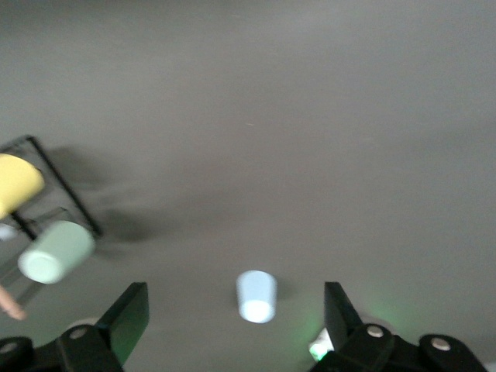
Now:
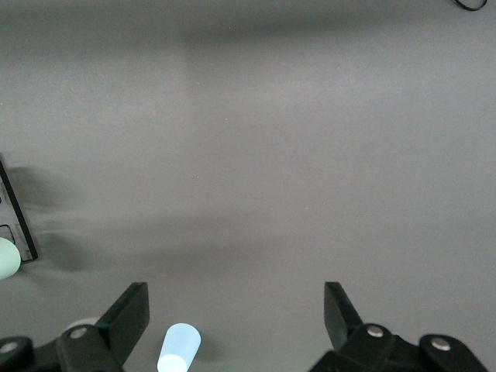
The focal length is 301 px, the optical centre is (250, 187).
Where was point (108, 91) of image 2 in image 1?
[135, 45]
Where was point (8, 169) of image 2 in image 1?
[49, 151]
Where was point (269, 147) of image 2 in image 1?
[322, 78]
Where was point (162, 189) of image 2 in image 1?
[213, 144]
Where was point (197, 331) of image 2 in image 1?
[269, 275]
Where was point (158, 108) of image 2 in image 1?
[194, 55]
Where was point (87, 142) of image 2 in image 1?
[123, 108]
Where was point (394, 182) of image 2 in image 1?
[461, 93]
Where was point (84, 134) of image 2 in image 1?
[118, 99]
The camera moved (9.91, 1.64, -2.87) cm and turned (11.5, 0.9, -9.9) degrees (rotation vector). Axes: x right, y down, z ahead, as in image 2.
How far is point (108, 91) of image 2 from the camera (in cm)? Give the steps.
In image 1: (135, 45)
Lens distortion: small
With the camera's turn undone = (135, 45) rotated by (-11.5, -0.9, 9.9) degrees = (158, 96)
Disparity in x = 158 - 108 = 50 px
Pixels from centre = 158 - 250 = -92 px
Depth = (focal length * move right - pixels from centre * move ahead) / disparity = (301 * 9.91 - (-92) * (-2.87)) / 50 = (2982.91 - 264.04) / 50 = 2718.87 / 50 = 54.4 cm
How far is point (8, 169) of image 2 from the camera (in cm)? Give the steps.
In image 1: (49, 151)
Lens distortion: small
With the camera's turn undone = (49, 151) rotated by (-11.5, -0.9, 9.9) degrees = (49, 177)
Disparity in x = 49 - 8 = 41 px
Pixels from centre = 49 - 250 = -201 px
Depth = (focal length * move right - pixels from centre * move ahead) / disparity = (301 * 9.91 - (-201) * (-2.87)) / 41 = (2982.91 - 576.87) / 41 = 2406.04 / 41 = 58.7 cm
